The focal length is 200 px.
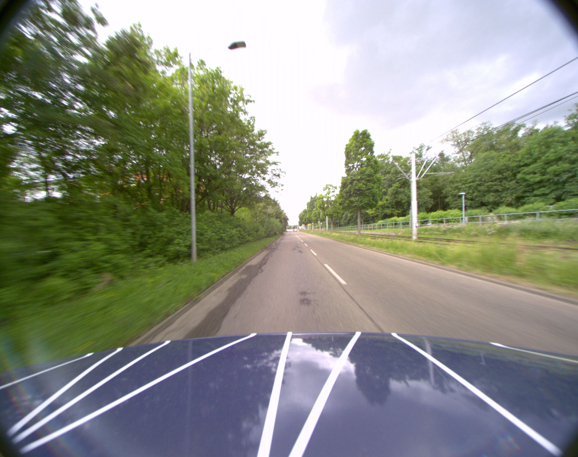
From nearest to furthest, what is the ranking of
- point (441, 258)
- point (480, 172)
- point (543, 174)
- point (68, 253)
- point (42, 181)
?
1. point (68, 253)
2. point (441, 258)
3. point (42, 181)
4. point (543, 174)
5. point (480, 172)

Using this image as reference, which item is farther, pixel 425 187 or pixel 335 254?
pixel 425 187

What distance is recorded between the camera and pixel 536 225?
45.9ft

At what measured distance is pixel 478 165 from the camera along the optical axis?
137 ft

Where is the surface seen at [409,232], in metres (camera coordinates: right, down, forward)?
(15.85, 0.25, 26.97)

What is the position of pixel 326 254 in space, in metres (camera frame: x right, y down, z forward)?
(2.27, 1.47, 12.76)

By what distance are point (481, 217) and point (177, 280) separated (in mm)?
23987

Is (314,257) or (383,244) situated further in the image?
(383,244)

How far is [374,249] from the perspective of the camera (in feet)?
42.2

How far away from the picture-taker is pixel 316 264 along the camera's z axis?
9390 mm

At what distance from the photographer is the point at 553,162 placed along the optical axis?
3148 cm

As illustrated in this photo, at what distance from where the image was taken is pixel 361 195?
55.8ft

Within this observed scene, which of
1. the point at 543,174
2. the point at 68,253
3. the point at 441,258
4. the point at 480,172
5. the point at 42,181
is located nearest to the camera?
the point at 68,253

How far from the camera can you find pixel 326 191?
105ft

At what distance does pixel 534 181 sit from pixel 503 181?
243 inches

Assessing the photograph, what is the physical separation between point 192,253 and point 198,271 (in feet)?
4.68

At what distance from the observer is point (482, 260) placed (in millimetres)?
6090

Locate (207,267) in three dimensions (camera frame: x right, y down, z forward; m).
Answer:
(-3.03, 1.34, 7.45)

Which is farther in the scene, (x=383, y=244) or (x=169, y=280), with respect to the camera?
(x=383, y=244)

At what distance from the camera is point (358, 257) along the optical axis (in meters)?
11.1

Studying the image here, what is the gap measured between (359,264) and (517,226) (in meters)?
14.1

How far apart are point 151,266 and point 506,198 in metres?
51.3

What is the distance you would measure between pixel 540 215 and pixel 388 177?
28.7 meters
